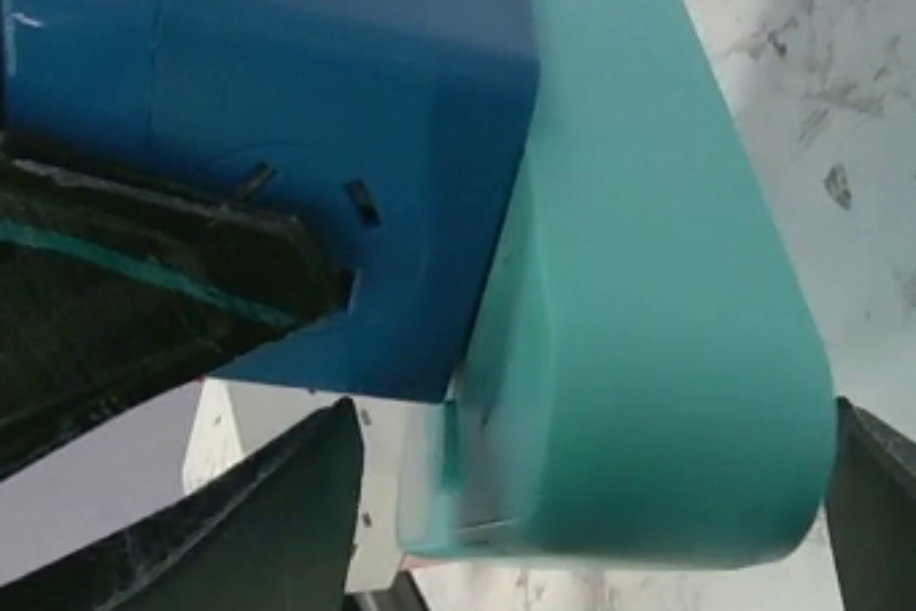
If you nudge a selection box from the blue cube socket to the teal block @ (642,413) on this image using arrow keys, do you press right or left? right
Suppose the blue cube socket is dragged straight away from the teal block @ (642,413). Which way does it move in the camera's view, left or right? left
